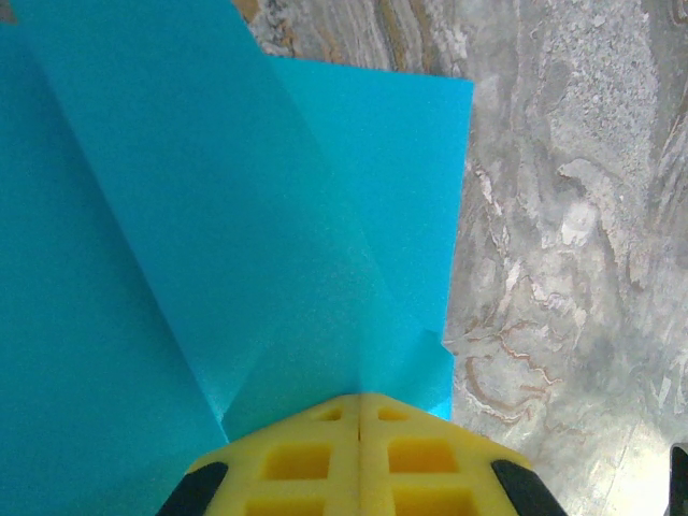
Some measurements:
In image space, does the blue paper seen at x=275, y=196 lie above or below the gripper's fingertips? above
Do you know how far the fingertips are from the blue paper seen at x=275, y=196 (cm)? 5.4 cm
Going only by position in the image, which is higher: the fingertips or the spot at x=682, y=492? the fingertips
